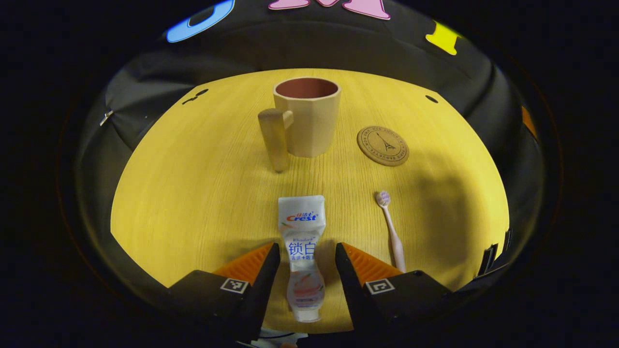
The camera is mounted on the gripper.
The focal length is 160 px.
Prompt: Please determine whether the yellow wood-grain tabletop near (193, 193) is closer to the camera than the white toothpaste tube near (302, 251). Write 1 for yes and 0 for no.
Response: 0

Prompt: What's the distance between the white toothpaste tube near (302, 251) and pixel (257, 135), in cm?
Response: 21.4 cm.

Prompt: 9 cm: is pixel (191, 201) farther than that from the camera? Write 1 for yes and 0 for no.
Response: 1

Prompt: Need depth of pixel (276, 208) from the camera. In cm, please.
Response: 18.4 cm.

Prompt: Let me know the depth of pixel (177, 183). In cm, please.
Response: 19.9 cm.

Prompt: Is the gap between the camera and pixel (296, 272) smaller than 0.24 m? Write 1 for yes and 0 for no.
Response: 1

